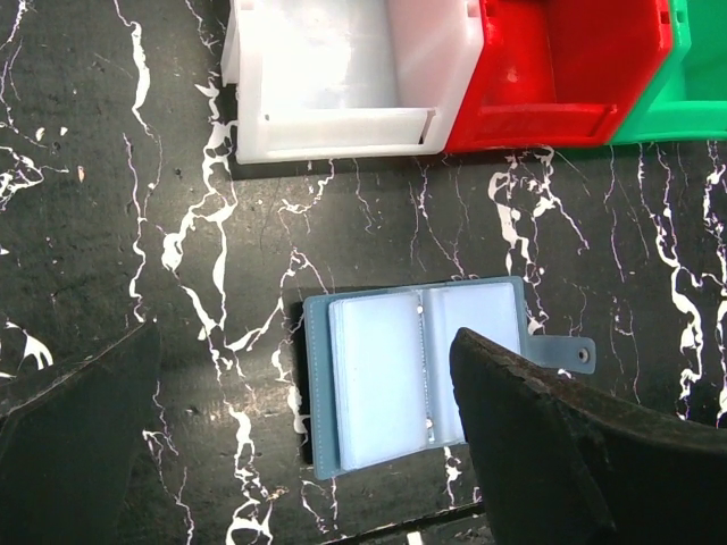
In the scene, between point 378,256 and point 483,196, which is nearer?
point 378,256

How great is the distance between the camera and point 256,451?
278 millimetres

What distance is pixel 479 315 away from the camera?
322mm

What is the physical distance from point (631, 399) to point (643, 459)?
35.5 cm

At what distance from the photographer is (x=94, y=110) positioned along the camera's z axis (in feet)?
0.83

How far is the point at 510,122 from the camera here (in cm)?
29.5

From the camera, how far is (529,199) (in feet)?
1.15

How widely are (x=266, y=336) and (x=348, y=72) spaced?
0.17 metres

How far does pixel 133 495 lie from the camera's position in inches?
9.97

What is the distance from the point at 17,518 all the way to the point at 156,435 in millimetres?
201

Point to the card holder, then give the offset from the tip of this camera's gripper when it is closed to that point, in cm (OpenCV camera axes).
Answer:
(422, 370), offset (5.4, 4.0, 15.5)

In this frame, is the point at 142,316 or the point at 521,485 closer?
the point at 521,485

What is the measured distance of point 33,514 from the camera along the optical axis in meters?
0.08

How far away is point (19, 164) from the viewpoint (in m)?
0.24

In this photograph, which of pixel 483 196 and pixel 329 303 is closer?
pixel 329 303

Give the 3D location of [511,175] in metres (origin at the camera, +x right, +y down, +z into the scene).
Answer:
(0.100, -0.066, 0.347)

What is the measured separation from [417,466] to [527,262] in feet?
0.51

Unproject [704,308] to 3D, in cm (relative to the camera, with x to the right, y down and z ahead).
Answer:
(26.2, 2.8, 40.7)
